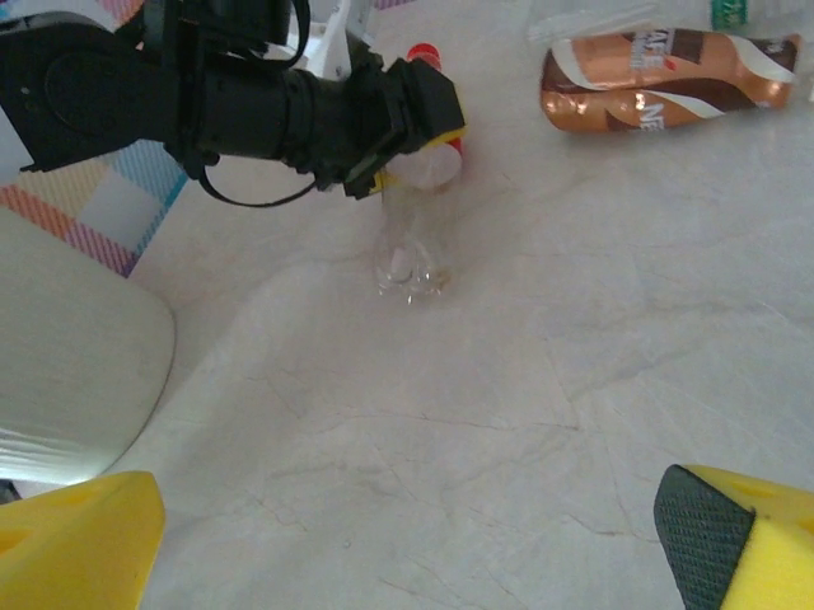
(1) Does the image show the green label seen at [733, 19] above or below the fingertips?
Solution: Above.
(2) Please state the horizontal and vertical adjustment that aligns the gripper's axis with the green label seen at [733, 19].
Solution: 20.4 cm to the right and 9.7 cm up.
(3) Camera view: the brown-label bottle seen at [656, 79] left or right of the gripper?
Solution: Right.
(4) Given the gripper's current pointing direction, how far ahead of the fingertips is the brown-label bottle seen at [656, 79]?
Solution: 25.1 cm.
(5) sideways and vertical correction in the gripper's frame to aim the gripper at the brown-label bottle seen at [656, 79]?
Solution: 14.7 cm to the right and 6.4 cm up.
